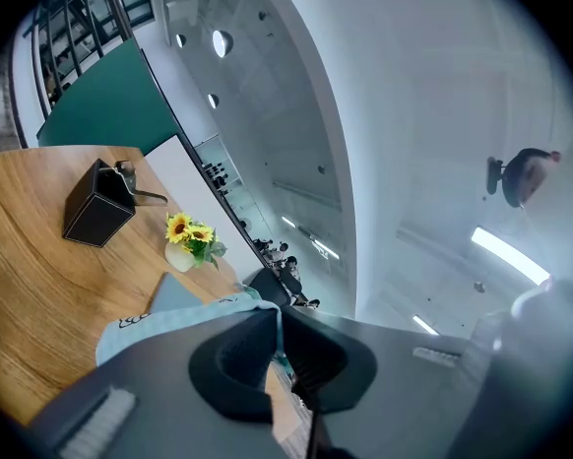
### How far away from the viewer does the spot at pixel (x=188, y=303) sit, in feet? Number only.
1.1

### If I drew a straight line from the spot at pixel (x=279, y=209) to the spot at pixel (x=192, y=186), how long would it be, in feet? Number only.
16.0

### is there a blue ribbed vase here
no

